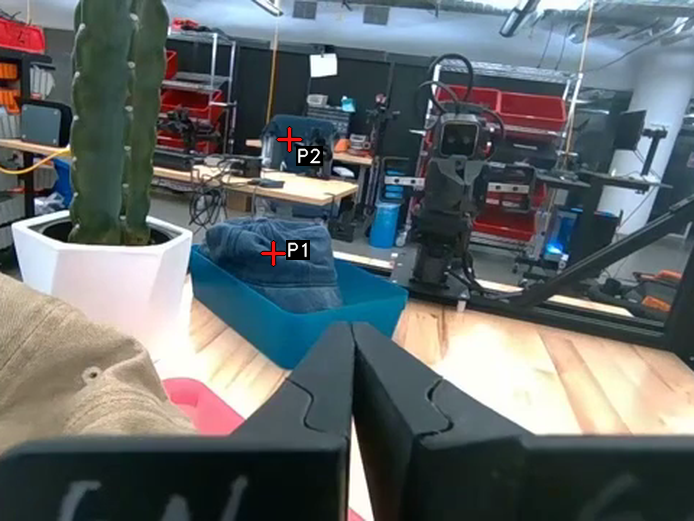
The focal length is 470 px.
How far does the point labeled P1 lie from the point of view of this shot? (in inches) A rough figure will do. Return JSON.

{"value_in": 22}

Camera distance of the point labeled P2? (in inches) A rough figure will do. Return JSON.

{"value_in": 136}

